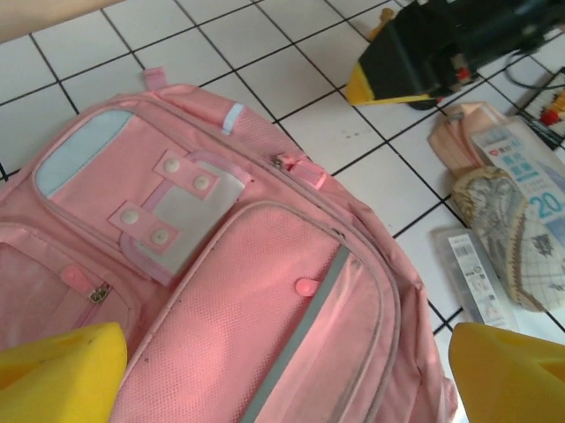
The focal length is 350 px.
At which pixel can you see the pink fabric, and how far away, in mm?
(266, 300), 274 mm

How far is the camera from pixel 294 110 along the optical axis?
450 mm

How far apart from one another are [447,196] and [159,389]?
0.363 metres

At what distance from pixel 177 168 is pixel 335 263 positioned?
163 mm

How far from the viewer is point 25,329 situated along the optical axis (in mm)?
278

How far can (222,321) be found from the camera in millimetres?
264

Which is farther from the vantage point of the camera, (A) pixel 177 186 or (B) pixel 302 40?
(B) pixel 302 40

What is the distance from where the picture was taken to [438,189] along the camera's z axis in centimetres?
41.9

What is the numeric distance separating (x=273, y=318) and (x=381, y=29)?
9.31 inches

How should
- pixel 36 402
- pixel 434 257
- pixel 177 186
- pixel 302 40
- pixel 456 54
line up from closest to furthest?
pixel 36 402 < pixel 456 54 < pixel 177 186 < pixel 434 257 < pixel 302 40

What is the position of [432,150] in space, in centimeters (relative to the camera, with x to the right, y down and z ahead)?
(19.2, -8.1, 44.2)

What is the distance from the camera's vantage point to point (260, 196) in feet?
1.042

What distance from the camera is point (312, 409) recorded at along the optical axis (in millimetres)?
257

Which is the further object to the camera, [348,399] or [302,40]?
[302,40]

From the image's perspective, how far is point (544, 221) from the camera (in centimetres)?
37.4

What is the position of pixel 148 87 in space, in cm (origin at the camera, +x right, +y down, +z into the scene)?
(-16.9, -16.1, 44.5)

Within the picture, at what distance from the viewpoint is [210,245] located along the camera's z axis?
0.279 metres

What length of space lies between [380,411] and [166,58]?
0.476 metres
